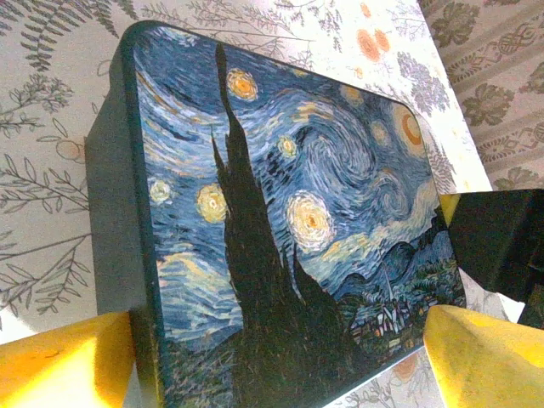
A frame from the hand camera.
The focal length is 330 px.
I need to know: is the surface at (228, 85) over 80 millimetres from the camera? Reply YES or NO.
YES

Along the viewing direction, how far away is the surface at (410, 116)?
200 millimetres

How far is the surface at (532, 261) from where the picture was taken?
169 millimetres

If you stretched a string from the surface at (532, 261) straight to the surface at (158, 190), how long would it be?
186 millimetres

